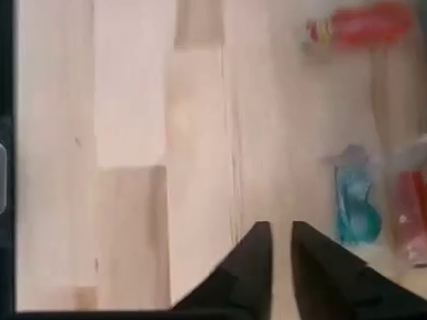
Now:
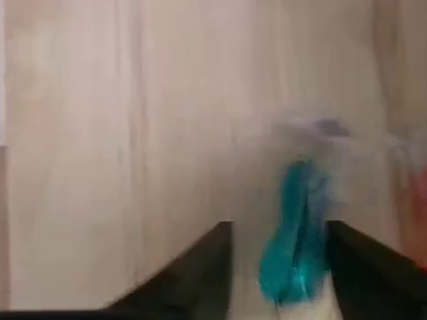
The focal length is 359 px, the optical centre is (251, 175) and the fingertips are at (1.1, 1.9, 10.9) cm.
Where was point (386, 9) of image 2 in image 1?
[379, 83]
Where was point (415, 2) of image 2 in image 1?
[395, 79]
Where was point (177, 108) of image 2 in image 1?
[259, 146]
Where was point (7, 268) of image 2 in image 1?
[167, 245]
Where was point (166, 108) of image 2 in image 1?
[253, 145]
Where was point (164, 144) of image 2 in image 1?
[252, 167]
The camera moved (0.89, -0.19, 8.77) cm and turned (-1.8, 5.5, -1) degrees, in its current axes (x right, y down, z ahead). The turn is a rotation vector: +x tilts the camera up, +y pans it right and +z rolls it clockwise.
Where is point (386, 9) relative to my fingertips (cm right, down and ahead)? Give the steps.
In image 1: (379, 83)
Lens distortion: small
With the camera's turn undone = (379, 83) rotated by (1.8, -5.5, 1) degrees = (344, 76)
Parallax in y = 76 − 9 = 67 px
Pixels from centre = 76 − 175 = -99 px
Depth = (focal length × move down − pixels from centre × move ahead) ÷ parallax = (359 × (-0.19) − (-99) × 8.77) ÷ 67 = (-68.21 − (-868.23)) ÷ 67 = 800.02 ÷ 67 = 11.9 cm
Right of the camera = (x − centre x) × depth ÷ focal length = (386 − 251) × 11.9 ÷ 359 = 4.5 cm
Down from the camera = (y − centre y) × depth ÷ focal length = (9 − 175) × 11.9 ÷ 359 = -5.5 cm
Offset = (right, down, depth) − fingertips = (4.5, -5.5, 11.9) − (1.1, 1.9, 10.9) = (3.4, -7.4, 1.0) cm
Between the fingers? no
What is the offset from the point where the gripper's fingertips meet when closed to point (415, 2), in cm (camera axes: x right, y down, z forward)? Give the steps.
In image 1: (395, 79)
Lens distortion: small
With the camera's turn undone = (395, 79) rotated by (1.8, -5.5, 1) degrees = (359, 72)
Parallax in y = 72 − 2 = 70 px
Pixels from centre = 72 − 175 = -103 px
Depth = (focal length × move down − pixels from centre × move ahead) ÷ parallax = (359 × (-0.19) − (-103) × 8.77) ÷ 70 = (-68.21 − (-903.31)) ÷ 70 = 835.1 ÷ 70 = 11.9 cm
Right of the camera = (x − centre x) × depth ÷ focal length = (415 − 251) × 11.9 ÷ 359 = 5.4 cm
Down from the camera = (y − centre y) × depth ÷ focal length = (2 − 175) × 11.9 ÷ 359 = -5.7 cm
Offset = (right, down, depth) − fingertips = (5.4, -5.7, 11.9) − (1.1, 1.9, 10.9) = (4.3, -7.6, 1.0) cm
Between the fingers? no
